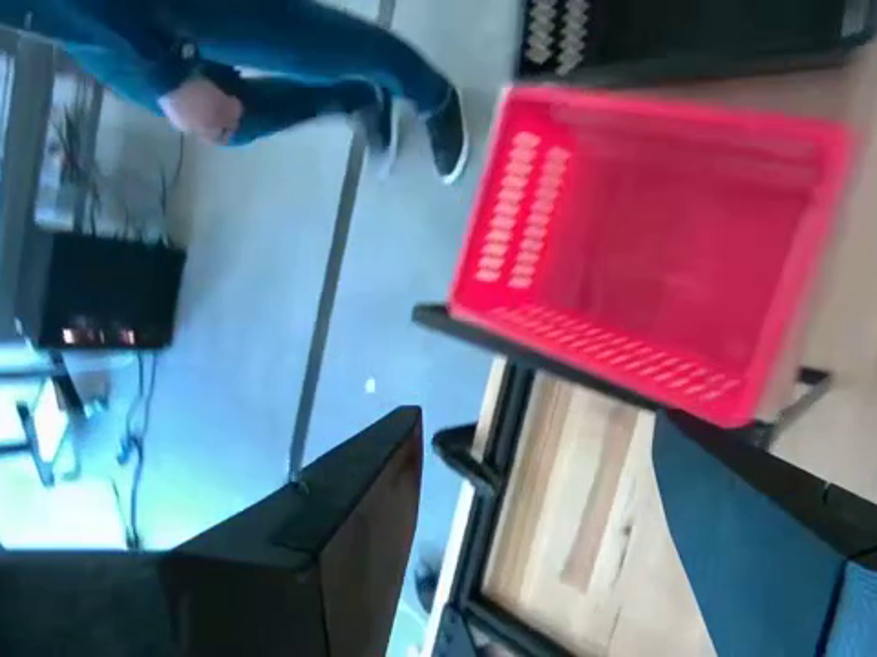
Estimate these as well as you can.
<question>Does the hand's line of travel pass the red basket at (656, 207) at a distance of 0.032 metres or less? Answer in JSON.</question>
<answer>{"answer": false}</answer>
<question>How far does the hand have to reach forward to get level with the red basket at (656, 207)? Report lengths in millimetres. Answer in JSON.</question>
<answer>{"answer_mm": 203}</answer>
